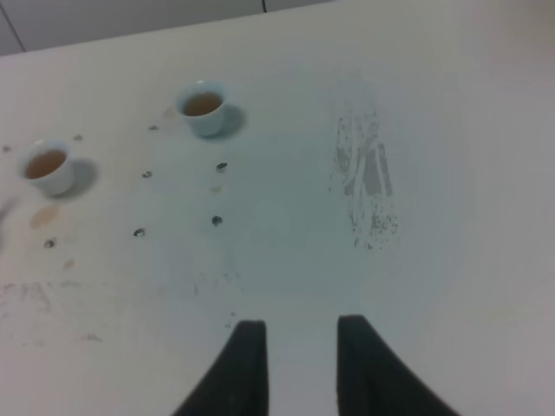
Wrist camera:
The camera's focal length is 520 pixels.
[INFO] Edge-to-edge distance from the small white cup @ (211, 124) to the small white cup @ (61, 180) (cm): 11
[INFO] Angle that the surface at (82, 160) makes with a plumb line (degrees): 90
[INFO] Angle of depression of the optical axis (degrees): 48
